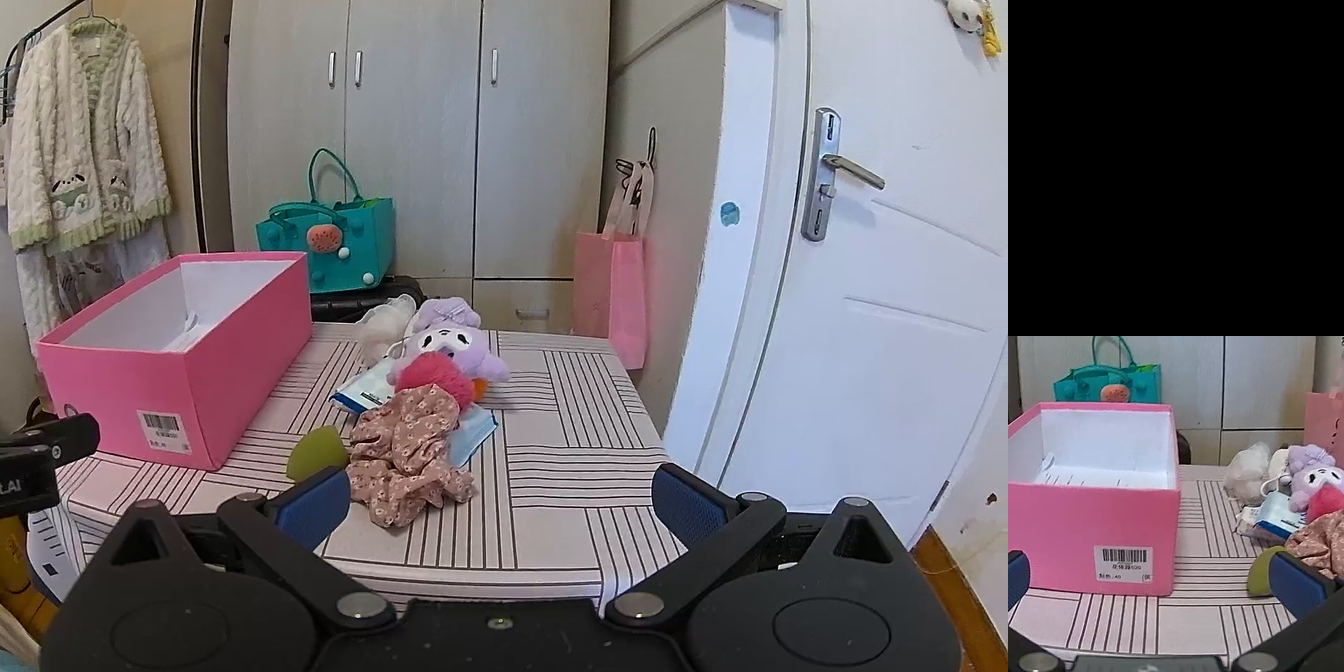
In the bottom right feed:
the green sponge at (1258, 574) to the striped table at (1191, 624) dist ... 0.079 m
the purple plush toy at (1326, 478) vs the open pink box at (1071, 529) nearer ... the open pink box
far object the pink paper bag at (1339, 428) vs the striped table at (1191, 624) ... the pink paper bag
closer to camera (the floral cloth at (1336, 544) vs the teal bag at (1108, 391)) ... the floral cloth
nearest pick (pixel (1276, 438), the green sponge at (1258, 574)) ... the green sponge at (1258, 574)
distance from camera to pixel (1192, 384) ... 1.235 m
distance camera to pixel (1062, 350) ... 1.131 m
